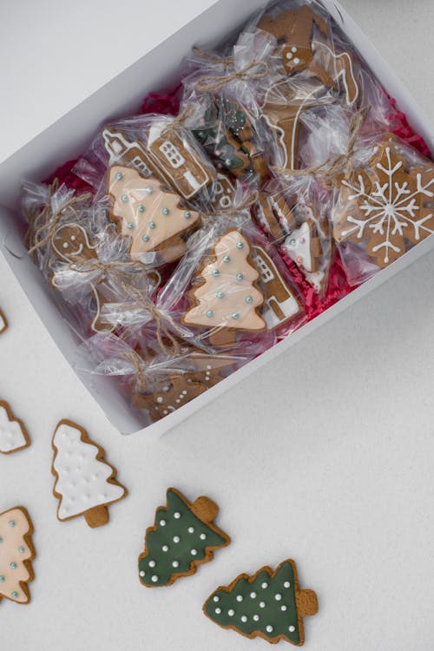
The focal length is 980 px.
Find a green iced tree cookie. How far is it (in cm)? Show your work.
Pixel: (180, 540)
Opposite edges: (146, 585), (210, 500)
Span in pixels = √((210 − 146)² + (585 − 500)²) = 106 px
Real span ≈ 9.2 cm
Distance from the camera = focal length × real span / span in pixels = 980 × 9.2 / 106 = 85.1 cm
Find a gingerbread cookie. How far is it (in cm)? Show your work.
Pixel: (227, 292)
Opposite edges: (220, 345), (235, 230)
Span in pixels = √((235 − 220)² + (345 − 230)²) = 116 px
Real span ≈ 9.0 cm
Distance from the camera = focal length × real span / span in pixels = 980 × 9.0 / 116 = 76.0 cm
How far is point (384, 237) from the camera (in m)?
0.755
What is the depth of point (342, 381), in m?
0.841
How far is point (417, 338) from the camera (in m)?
0.836
